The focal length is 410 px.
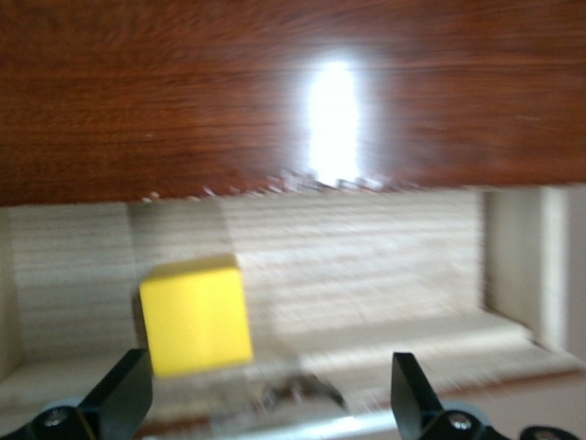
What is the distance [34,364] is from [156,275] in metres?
0.094

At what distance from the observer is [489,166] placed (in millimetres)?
186

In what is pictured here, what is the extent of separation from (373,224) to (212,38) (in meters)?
0.157

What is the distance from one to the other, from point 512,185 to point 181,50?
15.8 centimetres

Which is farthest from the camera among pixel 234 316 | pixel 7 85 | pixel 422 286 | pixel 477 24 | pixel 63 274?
pixel 422 286

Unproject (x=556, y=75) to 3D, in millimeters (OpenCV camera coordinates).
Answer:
(126, -69, 189)

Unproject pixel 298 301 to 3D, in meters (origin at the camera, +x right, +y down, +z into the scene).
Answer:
(0.004, 0.053, 0.266)

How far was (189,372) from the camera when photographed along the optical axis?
0.708ft

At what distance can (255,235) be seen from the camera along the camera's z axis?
0.847 feet

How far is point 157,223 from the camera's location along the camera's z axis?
24.8cm

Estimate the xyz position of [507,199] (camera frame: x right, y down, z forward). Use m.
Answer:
(0.142, -0.013, 0.267)

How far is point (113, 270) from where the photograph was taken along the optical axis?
9.71 inches

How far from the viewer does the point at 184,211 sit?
0.821 feet

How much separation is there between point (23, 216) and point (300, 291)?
0.169 metres

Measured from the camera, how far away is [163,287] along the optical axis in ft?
0.684

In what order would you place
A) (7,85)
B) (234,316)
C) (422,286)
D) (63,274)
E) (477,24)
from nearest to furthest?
(7,85), (477,24), (234,316), (63,274), (422,286)

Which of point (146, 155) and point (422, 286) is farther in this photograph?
point (422, 286)

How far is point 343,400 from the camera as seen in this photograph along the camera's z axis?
0.217 meters

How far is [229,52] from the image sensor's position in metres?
0.166

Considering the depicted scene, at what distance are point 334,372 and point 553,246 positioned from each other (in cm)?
15.1

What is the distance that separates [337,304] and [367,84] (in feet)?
0.489

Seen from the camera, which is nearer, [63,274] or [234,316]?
[234,316]

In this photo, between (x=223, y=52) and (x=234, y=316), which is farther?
(x=234, y=316)
